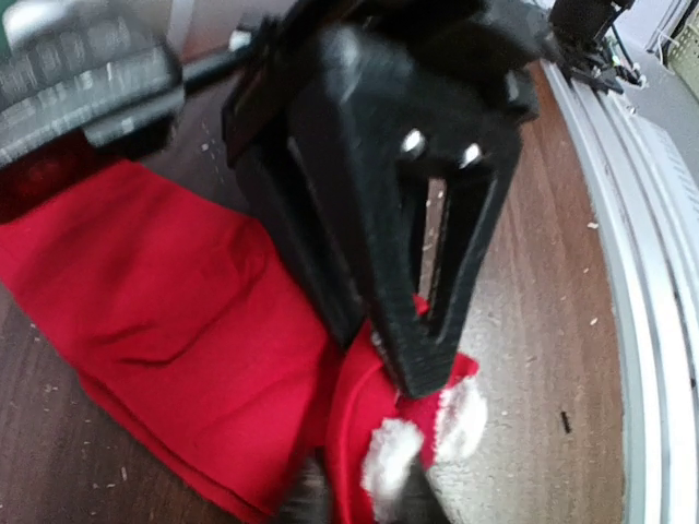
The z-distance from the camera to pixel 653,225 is 176 millimeters.
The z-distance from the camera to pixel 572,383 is 122 millimeters.
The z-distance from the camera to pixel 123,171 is 133 millimeters.
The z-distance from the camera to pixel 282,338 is 111 millimeters.
